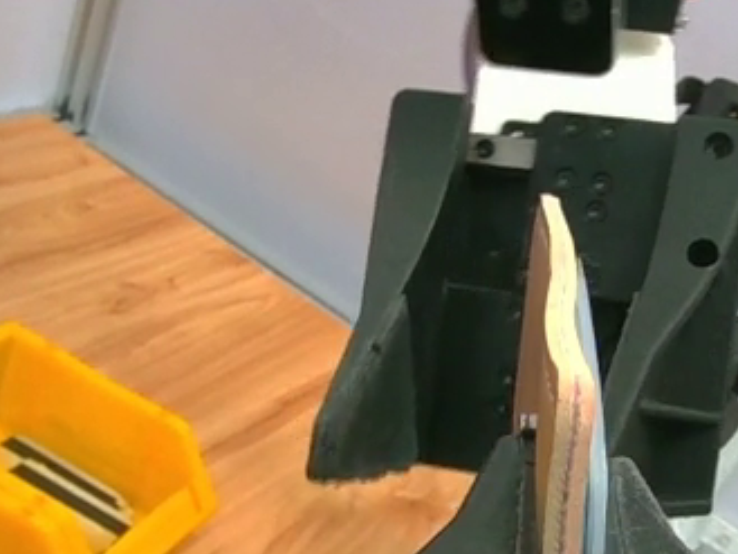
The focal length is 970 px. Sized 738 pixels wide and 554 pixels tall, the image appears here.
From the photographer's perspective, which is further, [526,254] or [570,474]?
[526,254]

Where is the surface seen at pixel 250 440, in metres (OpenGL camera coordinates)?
(-0.090, -0.131, -0.803)

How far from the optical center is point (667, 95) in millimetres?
263

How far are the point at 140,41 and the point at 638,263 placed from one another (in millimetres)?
972

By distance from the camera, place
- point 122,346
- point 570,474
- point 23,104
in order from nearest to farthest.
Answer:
point 570,474 < point 122,346 < point 23,104

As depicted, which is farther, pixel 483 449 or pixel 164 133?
pixel 164 133

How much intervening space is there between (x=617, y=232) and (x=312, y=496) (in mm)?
562

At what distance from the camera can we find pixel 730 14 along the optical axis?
0.795 m

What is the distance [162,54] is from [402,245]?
944 mm

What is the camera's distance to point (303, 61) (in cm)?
103.4

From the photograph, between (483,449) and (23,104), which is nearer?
(483,449)

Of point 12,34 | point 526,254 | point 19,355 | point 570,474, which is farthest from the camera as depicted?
point 12,34

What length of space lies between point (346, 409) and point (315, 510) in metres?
0.587

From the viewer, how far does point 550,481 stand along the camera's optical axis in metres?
0.102

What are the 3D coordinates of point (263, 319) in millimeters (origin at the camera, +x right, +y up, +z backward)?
(-93, -41, -946)

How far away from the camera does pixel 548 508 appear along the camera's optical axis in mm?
99

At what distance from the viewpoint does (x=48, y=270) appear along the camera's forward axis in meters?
0.898

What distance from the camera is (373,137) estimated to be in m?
1.017

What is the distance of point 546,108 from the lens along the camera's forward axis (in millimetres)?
274

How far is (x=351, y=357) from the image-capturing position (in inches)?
8.11

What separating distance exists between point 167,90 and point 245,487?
534 mm

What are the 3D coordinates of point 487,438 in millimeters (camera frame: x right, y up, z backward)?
(32, -43, -255)

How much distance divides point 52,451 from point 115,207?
0.355 m
